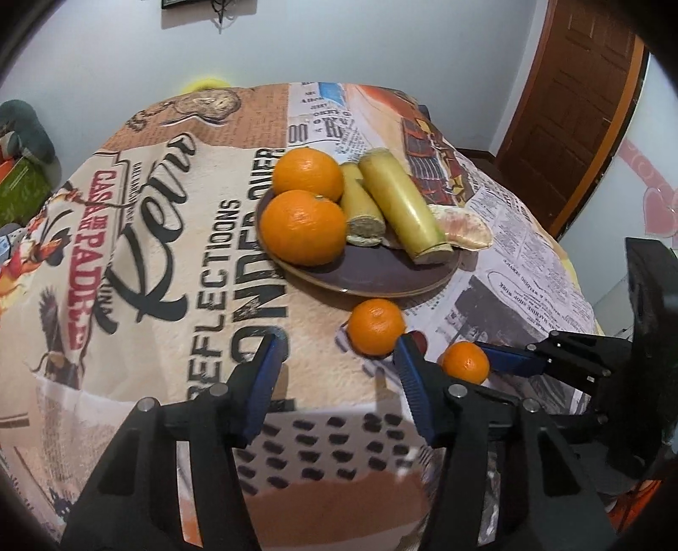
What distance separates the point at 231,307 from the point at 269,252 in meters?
0.048

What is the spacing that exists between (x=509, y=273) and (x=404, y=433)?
0.199 m

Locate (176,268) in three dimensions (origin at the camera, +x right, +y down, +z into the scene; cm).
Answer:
(-13.5, -0.4, 18.5)

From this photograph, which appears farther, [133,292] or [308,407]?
[133,292]

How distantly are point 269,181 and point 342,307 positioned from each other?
0.586ft

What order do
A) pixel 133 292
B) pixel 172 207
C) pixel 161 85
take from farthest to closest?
pixel 161 85
pixel 172 207
pixel 133 292

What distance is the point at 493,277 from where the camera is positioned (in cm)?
23.0

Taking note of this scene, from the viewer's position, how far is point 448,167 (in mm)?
354

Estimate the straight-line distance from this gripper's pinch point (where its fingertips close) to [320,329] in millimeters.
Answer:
46

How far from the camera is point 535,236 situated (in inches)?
11.38

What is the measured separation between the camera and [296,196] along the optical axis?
0.173 m

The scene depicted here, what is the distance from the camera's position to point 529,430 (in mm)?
49

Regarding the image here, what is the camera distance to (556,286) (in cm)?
23.4

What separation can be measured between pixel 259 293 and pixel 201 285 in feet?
0.159

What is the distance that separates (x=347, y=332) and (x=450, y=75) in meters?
1.735

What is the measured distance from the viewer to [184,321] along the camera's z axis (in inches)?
6.34

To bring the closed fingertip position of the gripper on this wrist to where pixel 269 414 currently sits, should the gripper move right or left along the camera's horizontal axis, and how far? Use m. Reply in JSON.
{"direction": "left", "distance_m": 0.041}

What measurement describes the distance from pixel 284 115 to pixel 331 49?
92.7 centimetres

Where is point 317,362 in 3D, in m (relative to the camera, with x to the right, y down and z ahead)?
(-0.014, 0.057, 0.160)

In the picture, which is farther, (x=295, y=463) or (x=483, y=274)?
(x=483, y=274)

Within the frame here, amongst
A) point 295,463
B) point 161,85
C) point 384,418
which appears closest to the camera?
point 295,463

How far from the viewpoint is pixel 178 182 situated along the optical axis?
0.789 ft

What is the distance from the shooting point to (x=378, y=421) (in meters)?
0.137

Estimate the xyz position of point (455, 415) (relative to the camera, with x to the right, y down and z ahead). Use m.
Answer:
(0.034, 0.042, 0.063)

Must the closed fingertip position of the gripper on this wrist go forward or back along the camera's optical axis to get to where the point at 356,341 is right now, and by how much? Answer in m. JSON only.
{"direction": "forward", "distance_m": 0.026}

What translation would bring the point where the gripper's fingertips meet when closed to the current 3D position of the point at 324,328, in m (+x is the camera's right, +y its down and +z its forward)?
(-0.010, 0.003, 0.045)

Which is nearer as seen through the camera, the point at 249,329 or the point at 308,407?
the point at 308,407
